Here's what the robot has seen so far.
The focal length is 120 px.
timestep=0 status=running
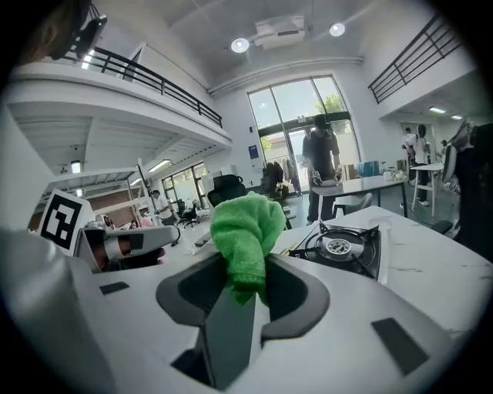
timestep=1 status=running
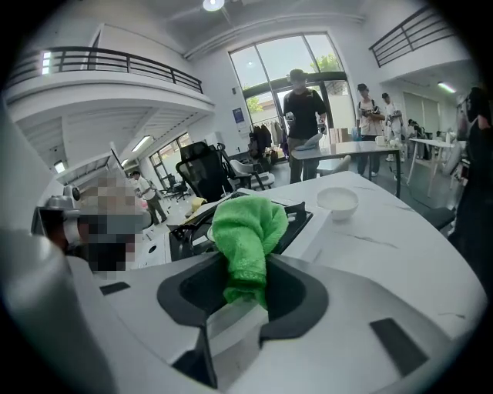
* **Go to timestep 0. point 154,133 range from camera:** 2.06 m
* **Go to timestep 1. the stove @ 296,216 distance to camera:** 0.17 m
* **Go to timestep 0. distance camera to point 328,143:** 1.30 m
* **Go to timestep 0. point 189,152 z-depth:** 4.01 m
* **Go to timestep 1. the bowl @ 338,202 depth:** 0.22 m
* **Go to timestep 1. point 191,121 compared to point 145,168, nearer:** point 191,121
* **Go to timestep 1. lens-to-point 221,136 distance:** 3.55 m
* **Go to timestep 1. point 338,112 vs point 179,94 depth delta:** 0.59 m
